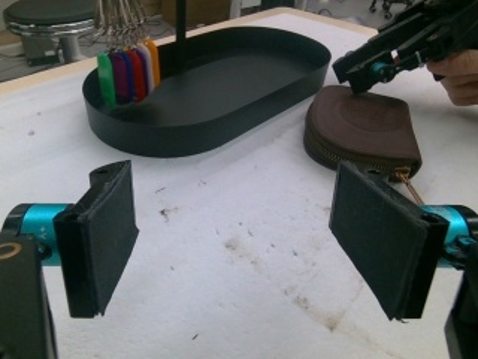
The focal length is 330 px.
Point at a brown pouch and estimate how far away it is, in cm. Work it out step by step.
Position in the image: (359, 130)
Edges: (306, 124), (415, 134)
Apparent size = √((415 − 306)² + (134 − 124)²) = 109 px
Real size ≈ 8.4 cm
Distance from the camera = focal length × real size / apparent size = 330 × 8.4 / 109 = 25.4 cm
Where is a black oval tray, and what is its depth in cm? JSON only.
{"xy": [251, 71], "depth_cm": 39.9}
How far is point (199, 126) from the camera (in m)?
0.253
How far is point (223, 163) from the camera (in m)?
0.261
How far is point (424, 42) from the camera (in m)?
0.273
